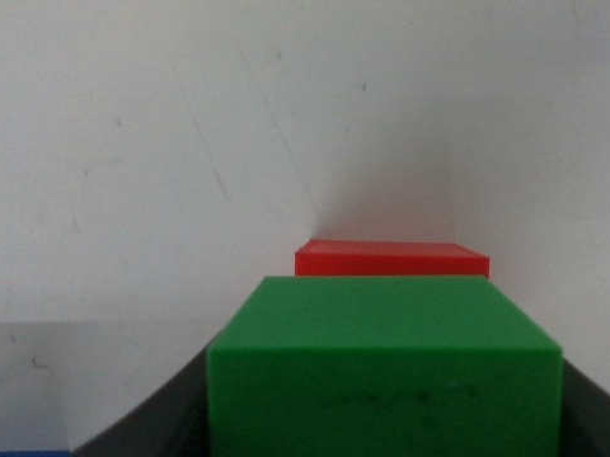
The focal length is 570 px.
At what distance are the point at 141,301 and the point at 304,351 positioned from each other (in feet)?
0.412

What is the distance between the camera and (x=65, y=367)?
0.677 ft

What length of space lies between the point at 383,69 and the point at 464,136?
35 mm

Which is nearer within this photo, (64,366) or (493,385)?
(493,385)

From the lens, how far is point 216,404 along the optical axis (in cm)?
9.0

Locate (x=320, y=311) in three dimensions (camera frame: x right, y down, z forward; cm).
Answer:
(0.3, 1.6, 11.1)

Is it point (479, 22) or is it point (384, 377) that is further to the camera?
point (479, 22)

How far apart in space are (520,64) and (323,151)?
7.2cm

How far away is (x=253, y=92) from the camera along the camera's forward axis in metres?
0.194

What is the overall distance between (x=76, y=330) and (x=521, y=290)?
154 millimetres

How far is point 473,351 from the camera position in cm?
9.0

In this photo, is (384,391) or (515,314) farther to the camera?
(515,314)

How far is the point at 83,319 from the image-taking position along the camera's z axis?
0.671ft

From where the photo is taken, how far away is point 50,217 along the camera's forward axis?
202mm

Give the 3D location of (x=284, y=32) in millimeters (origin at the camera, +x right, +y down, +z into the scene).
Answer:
(-7, -65, 192)

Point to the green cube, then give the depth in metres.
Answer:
[386, 370], 0.089 metres

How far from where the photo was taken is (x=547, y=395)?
90 mm

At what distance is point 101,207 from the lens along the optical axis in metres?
0.200
